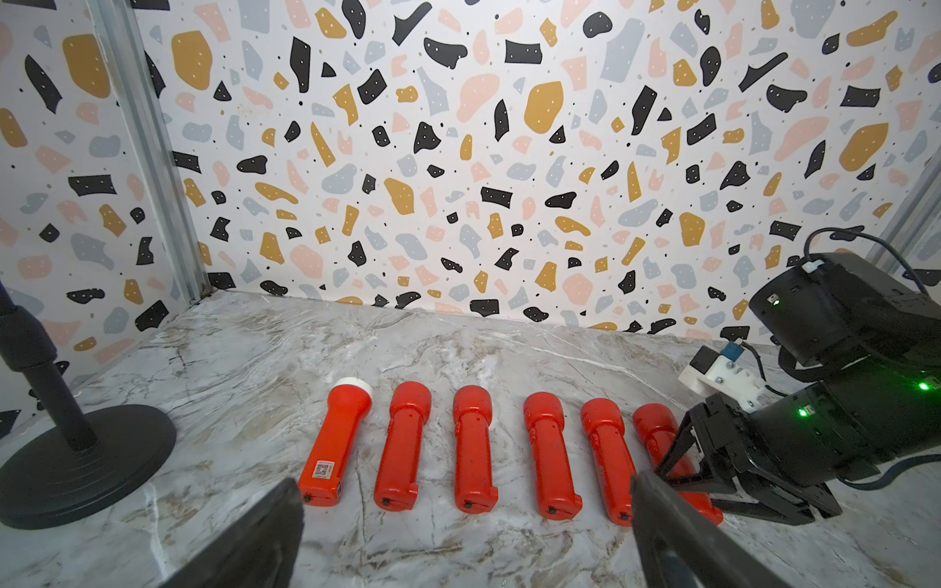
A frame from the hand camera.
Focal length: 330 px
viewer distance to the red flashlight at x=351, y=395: 13.8 in
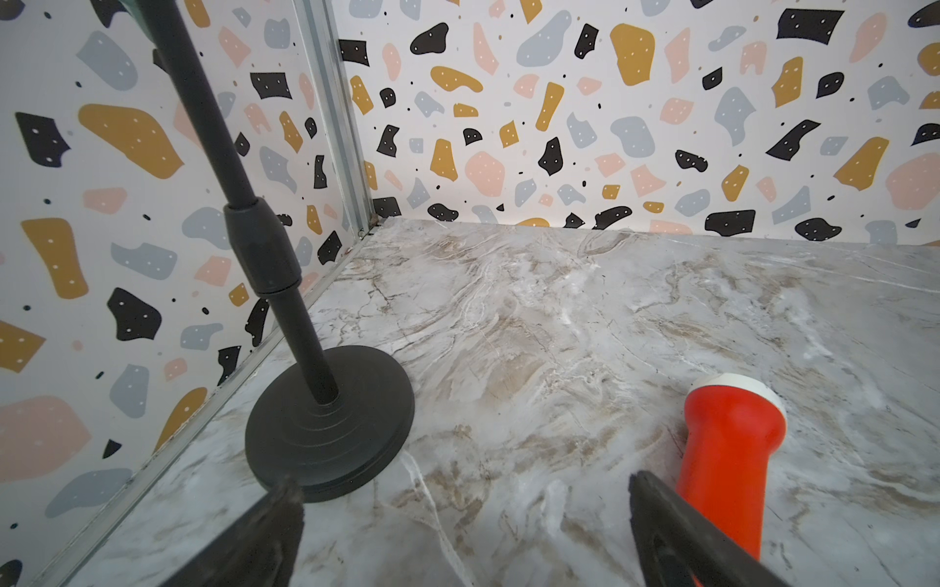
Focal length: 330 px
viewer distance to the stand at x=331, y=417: 8.8 in
